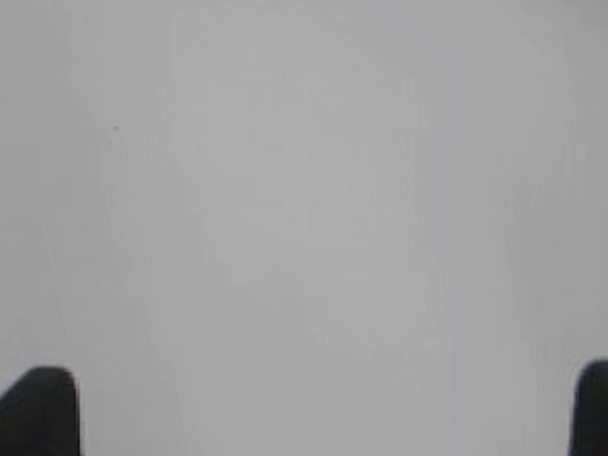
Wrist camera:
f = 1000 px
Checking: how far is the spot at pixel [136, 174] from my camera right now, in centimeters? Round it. approx. 46 centimeters
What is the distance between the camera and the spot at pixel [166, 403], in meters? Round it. approx. 0.39 meters
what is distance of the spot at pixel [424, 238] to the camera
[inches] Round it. approx. 17 inches
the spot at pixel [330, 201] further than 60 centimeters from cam no
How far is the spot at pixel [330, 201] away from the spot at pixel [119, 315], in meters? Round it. approx. 0.10 meters
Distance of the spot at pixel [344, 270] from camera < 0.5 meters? yes
